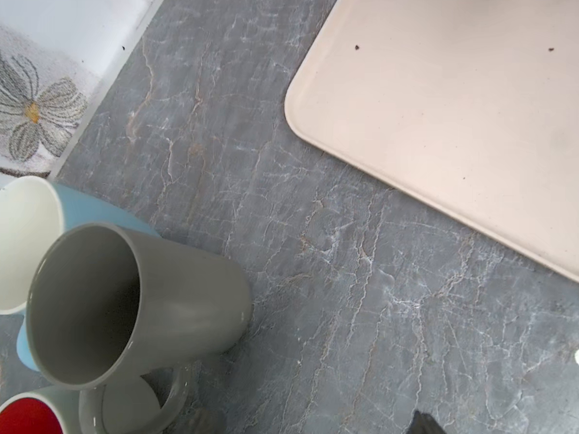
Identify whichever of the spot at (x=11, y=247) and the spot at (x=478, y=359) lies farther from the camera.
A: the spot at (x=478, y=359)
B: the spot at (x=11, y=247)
B
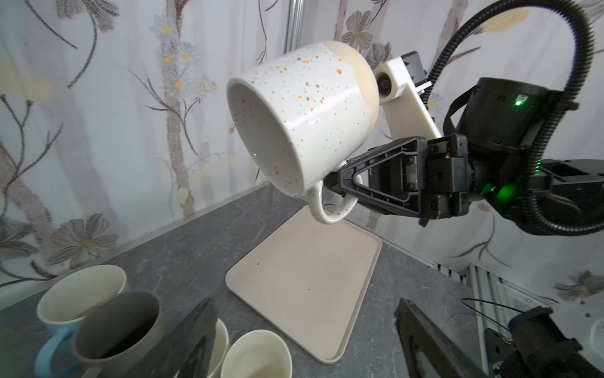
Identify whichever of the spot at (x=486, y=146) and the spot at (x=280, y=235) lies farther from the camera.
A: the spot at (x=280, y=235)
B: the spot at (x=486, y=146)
A
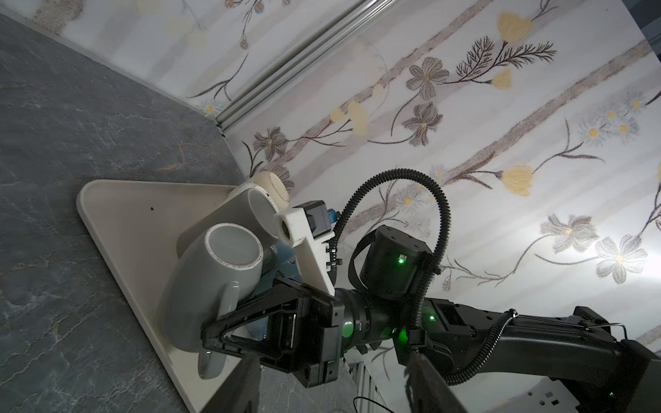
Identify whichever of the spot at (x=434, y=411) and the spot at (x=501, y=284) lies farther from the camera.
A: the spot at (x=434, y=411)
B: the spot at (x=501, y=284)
B
